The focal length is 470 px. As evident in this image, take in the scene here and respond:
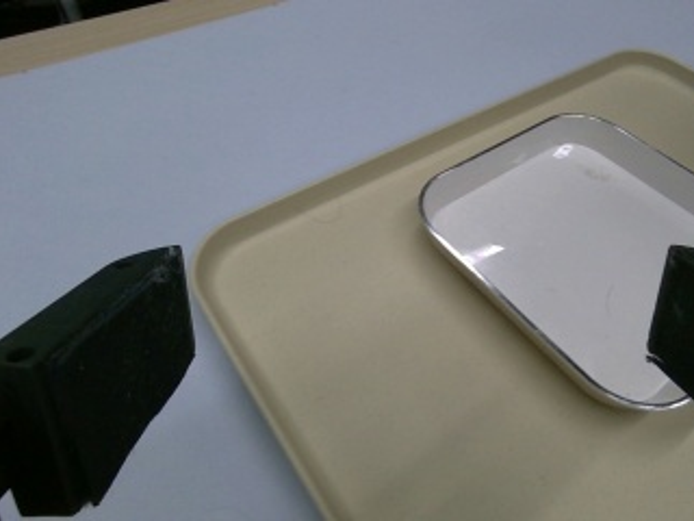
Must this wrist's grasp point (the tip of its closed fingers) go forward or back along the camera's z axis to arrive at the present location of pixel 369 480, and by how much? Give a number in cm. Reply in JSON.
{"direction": "forward", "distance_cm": 6.3}

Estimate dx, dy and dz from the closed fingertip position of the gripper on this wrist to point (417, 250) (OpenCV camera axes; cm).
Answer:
(1.7, -0.7, 13.0)

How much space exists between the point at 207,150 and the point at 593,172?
0.235 meters

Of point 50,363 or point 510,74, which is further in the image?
point 510,74

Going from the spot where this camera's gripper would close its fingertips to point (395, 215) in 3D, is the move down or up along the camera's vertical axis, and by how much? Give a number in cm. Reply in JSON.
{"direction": "up", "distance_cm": 2.6}

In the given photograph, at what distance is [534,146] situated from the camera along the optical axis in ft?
0.952

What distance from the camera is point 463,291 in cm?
22.5

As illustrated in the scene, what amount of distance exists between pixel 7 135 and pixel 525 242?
0.310 m

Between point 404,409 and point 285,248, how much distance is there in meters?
0.100

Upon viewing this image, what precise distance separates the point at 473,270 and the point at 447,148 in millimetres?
100

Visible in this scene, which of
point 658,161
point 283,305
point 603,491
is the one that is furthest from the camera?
point 658,161

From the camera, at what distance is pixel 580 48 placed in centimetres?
37.2

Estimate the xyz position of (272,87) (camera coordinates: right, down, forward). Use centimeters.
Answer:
(-5.1, -12.0, 33.3)

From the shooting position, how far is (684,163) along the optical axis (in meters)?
0.282

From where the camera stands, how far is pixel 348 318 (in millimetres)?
216

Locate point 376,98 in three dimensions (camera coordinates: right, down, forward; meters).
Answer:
(0.021, -0.112, 0.325)

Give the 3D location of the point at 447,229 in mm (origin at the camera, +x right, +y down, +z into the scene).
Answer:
(55, -17, 249)

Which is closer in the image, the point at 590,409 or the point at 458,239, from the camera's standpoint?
the point at 590,409

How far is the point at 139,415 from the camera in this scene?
79 millimetres

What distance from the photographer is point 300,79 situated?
13.36 inches

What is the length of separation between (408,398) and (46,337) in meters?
0.150

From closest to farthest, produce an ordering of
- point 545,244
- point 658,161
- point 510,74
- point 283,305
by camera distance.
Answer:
point 283,305 → point 545,244 → point 658,161 → point 510,74

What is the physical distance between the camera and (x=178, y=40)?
0.370 metres

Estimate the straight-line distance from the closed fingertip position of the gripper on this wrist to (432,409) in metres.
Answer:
0.100

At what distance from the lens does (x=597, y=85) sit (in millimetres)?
333

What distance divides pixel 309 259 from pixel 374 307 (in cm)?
4.2
